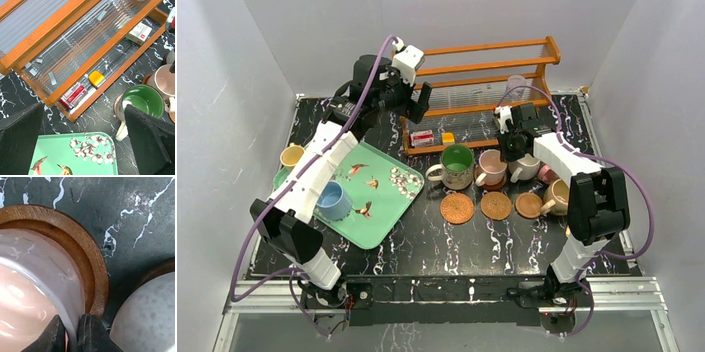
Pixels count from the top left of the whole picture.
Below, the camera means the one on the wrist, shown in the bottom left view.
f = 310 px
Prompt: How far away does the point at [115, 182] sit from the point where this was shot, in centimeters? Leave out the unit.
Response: 20.6

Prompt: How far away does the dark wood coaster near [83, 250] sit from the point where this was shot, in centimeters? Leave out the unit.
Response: 20.5

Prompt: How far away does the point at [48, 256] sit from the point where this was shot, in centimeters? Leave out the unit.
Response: 14.6

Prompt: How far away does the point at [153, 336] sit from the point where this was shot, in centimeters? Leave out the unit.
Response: 13.9

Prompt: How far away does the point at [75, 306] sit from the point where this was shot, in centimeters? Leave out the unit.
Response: 13.5

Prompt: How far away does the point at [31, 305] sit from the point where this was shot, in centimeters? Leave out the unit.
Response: 21.1

